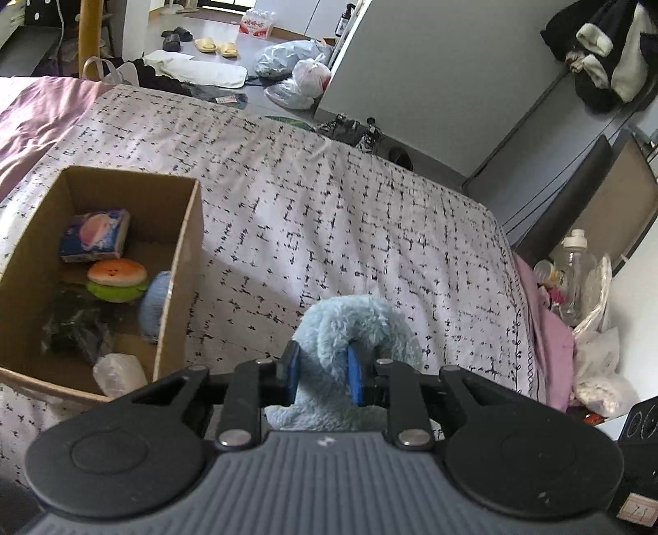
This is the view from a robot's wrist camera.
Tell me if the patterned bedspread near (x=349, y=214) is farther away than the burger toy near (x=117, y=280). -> Yes
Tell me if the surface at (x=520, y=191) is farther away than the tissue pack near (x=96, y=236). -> Yes
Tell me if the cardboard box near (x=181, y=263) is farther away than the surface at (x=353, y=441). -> Yes
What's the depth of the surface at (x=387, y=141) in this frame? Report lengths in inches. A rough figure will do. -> 54 in
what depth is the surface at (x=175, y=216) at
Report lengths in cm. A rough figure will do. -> 26 cm
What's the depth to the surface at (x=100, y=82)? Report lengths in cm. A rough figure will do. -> 38 cm
